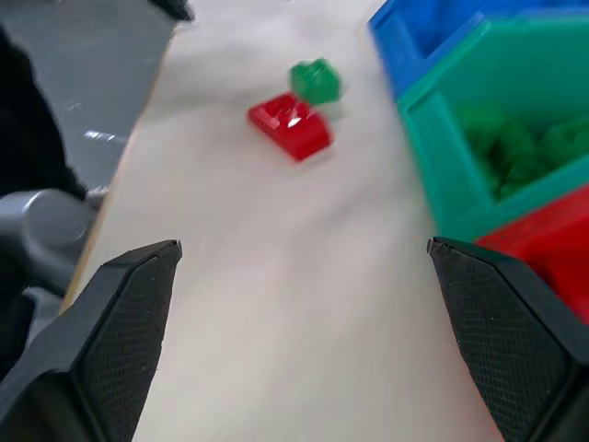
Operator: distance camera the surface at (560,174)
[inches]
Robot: about 5.5 inches
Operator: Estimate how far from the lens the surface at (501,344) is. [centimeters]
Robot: about 7.0 centimeters
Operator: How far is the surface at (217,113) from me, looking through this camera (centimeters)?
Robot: about 29.1 centimeters
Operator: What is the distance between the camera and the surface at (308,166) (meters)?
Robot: about 0.246 meters
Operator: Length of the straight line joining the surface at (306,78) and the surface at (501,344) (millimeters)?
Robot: about 252 millimeters
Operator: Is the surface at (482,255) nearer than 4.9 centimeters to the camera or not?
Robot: no
